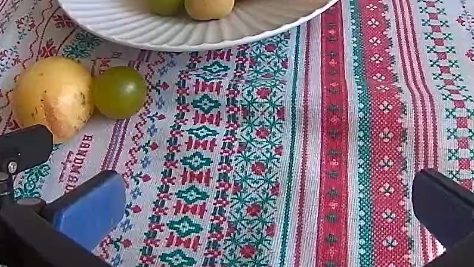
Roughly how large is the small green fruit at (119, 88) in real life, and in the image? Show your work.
Actual size ≈ 2.8 cm
Edge pixels: (119, 66), (119, 119)
Size in pixels = 119 − 66 = 53 px
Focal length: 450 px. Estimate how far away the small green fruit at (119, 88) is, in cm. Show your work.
Depth = focal length × actual size / size in pixels = 450 × 2.8 / 53 = 23.8 cm
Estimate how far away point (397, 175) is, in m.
0.208
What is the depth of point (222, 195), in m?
0.207
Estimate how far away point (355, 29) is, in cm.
27.1
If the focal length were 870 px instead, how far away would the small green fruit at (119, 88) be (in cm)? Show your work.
Depth = focal length × actual size / size in pixels = 870 × 2.8 / 53 = 46.0 cm
